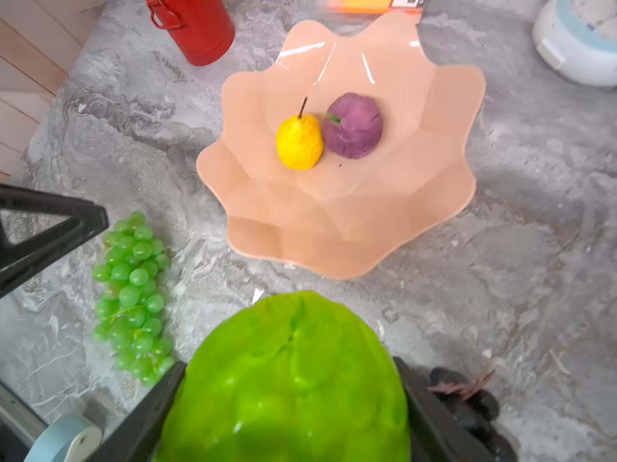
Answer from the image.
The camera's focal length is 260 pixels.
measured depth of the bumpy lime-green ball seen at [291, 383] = 6.8 centimetres
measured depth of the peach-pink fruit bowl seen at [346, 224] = 25.6 centimetres
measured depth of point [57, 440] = 23.4 centimetres
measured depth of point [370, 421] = 6.9 centimetres
